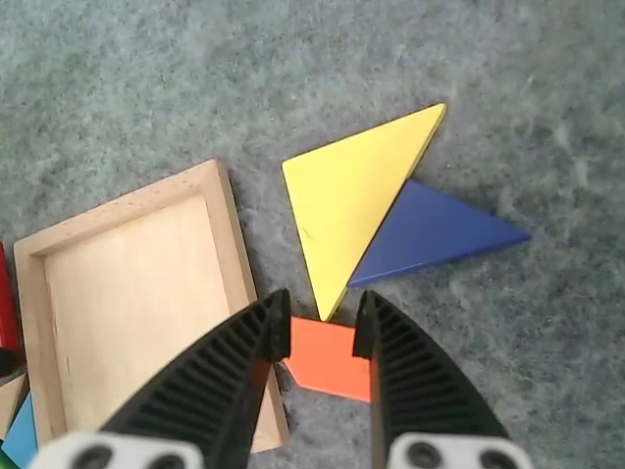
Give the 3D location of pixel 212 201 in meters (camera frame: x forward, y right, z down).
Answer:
(0.195, -0.044, -0.014)

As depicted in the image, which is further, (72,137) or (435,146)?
(72,137)

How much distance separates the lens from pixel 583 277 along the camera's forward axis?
0.509 ft

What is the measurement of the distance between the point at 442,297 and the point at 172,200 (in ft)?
0.413

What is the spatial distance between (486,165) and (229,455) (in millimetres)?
137

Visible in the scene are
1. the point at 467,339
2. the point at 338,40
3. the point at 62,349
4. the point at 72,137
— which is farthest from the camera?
the point at 72,137

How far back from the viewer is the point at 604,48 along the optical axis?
6.29 inches

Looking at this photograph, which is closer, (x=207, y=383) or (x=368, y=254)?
(x=207, y=383)

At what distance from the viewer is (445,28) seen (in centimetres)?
18.1

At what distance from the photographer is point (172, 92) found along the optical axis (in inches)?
8.70

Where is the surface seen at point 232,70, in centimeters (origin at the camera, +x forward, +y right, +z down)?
(21.1, -3.8, -7.8)

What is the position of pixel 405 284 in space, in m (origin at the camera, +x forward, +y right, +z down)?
(0.175, 0.036, 0.019)

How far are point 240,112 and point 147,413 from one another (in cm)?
15.4

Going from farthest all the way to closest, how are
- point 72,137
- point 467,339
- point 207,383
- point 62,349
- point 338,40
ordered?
point 72,137, point 62,349, point 338,40, point 467,339, point 207,383

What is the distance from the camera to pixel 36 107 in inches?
9.90

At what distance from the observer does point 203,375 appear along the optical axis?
94mm

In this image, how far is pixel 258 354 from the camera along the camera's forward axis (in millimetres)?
105

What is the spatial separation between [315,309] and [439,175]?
0.074 metres

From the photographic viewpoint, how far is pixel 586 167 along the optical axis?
0.158 meters

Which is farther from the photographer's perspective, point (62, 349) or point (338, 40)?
point (62, 349)

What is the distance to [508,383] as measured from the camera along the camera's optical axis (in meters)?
0.159

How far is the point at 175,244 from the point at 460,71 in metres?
0.143

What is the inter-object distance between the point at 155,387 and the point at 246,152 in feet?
0.437
